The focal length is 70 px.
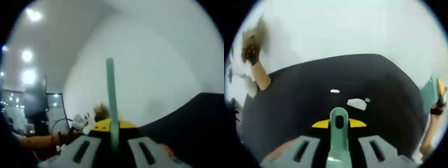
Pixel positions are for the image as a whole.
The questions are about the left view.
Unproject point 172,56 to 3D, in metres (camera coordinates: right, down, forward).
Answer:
(0.452, -0.221, 0.415)

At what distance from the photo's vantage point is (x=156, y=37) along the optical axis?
49.0 cm

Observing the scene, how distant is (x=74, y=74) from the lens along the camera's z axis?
1477 mm

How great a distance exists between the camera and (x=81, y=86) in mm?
1192

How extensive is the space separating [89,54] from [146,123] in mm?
1255

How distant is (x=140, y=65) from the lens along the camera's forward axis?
593mm

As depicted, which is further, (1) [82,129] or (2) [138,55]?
(2) [138,55]

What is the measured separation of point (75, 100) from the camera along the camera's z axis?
54.30 inches

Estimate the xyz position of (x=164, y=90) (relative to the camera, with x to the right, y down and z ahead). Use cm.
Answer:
(36.7, 4.7, 46.5)

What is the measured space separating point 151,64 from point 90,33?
1327mm

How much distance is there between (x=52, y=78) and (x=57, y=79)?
0.612ft

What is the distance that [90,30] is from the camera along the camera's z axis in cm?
110.9

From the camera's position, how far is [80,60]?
4.275 ft

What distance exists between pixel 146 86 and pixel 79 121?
526mm

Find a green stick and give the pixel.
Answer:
[111,101]

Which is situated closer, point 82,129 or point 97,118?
point 82,129

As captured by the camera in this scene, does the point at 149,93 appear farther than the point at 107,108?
No

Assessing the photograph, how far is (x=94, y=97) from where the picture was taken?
94.4cm
